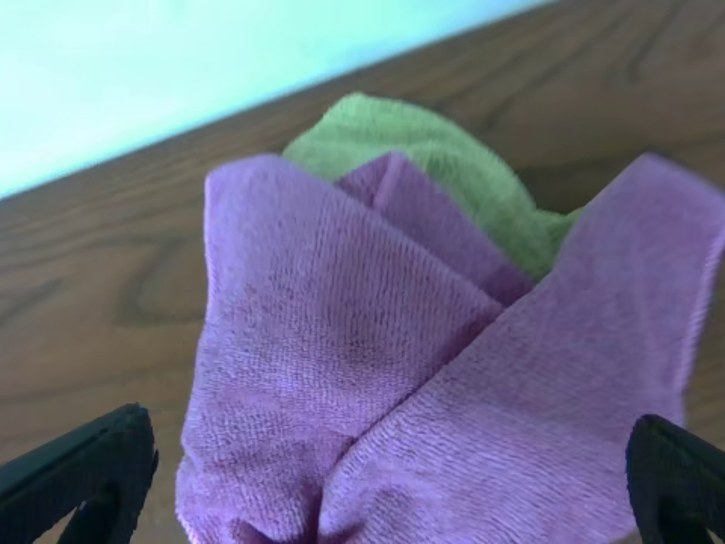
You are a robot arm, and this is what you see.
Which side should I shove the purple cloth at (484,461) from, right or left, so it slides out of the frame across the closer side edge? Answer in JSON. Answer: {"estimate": "left"}
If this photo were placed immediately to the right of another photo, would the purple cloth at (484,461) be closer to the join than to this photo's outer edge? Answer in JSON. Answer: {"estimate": "no"}
